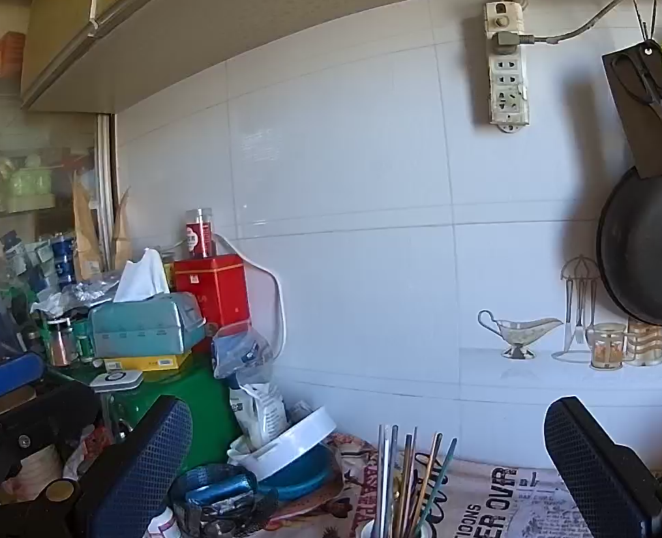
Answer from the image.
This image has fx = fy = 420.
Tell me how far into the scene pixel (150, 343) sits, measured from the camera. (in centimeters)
70.2 centimeters or so.
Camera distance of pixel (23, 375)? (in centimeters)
Pixel (23, 375) sits about 19.7 centimeters away.
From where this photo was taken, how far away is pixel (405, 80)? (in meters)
Approximately 0.622 meters.
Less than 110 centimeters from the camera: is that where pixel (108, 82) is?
Yes.
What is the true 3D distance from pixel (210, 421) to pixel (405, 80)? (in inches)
My estimate is 26.3 inches.
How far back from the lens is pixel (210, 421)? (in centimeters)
Looks like 69.8 centimeters.
